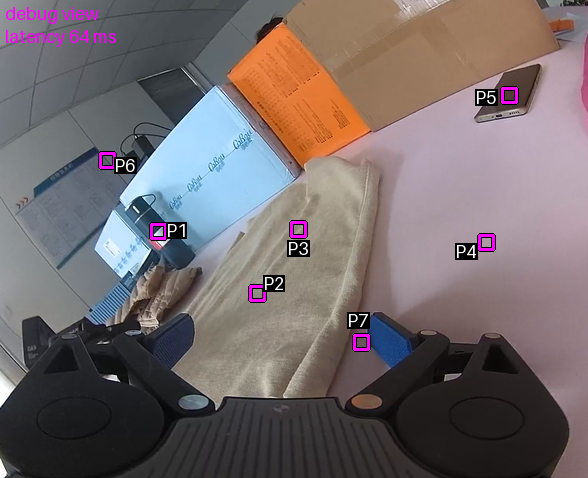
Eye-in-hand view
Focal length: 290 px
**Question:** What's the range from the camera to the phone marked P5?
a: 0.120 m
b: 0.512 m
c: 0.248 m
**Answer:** c

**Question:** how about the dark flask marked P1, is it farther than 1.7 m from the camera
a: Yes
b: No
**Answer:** b

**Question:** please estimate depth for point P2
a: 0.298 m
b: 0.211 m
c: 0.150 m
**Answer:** a

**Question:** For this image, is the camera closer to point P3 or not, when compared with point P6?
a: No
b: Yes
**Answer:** b

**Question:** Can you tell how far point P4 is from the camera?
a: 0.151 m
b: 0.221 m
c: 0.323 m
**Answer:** a

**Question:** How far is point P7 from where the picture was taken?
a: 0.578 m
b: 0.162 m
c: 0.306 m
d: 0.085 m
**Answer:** b

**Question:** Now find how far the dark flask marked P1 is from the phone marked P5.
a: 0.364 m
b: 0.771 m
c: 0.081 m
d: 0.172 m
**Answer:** b

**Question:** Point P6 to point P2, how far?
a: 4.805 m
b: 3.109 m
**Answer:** b

